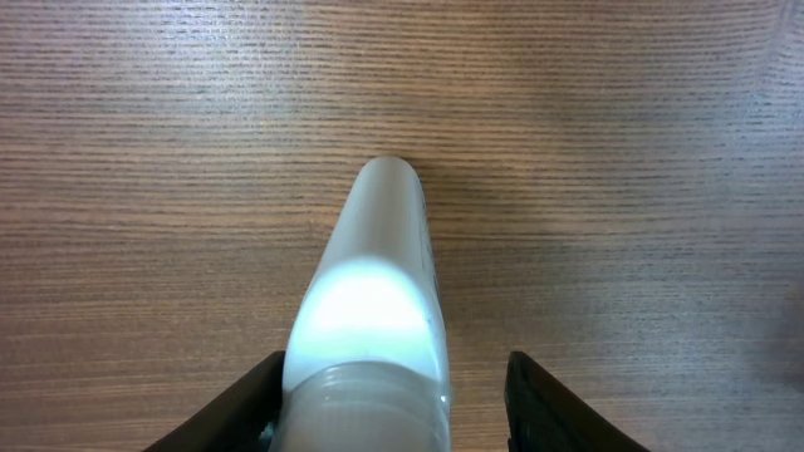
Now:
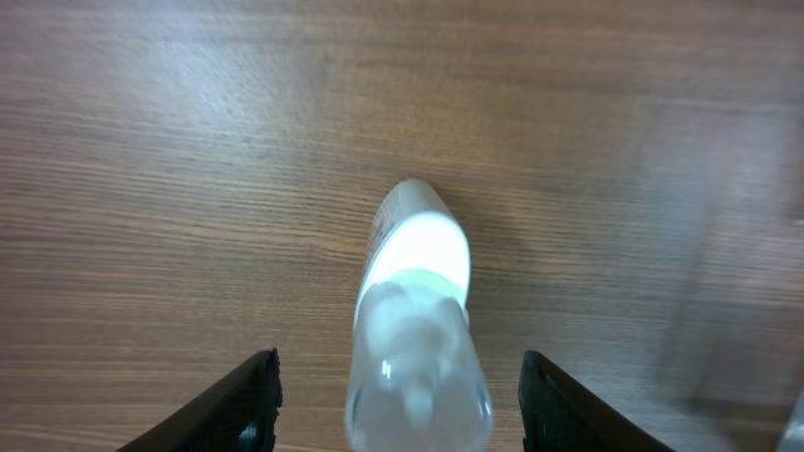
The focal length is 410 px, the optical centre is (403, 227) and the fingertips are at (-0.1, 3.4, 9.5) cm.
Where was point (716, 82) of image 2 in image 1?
out of view
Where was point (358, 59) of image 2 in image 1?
out of view
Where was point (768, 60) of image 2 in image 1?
out of view
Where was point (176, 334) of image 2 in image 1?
[164, 343]
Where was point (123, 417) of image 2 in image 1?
[127, 432]
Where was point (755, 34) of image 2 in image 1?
out of view
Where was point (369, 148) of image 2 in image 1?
[372, 83]
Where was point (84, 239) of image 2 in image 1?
[28, 241]
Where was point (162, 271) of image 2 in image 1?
[131, 272]
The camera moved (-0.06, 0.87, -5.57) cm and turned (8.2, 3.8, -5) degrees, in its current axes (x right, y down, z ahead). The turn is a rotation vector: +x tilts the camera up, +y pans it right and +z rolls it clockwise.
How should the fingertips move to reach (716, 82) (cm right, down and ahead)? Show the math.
Match in image 1: out of view, so can't triangulate
Estimated depth: about 20.3 cm
Right of the camera: about 15.8 cm
Down from the camera: about -7.3 cm
Offset = (right, down, depth) - fingertips = (15.8, -7.3, 20.3) - (-0.1, 3.4, 9.5) = (15.9, -10.7, 10.8) cm
Between the fingers? no
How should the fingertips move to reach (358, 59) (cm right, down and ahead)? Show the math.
Match in image 1: out of view, so can't triangulate
Estimated depth: about 19.5 cm
Right of the camera = (x - centre x) * depth / focal length = (358 - 403) * 19.5 / 410 = -2.1 cm
Down from the camera = (y - centre y) * depth / focal length = (59 - 227) * 19.5 / 410 = -8.0 cm
Offset = (right, down, depth) - fingertips = (-2.1, -8.0, 19.5) - (-0.1, 3.4, 9.5) = (-2.0, -11.4, 10.0) cm
Between the fingers? no
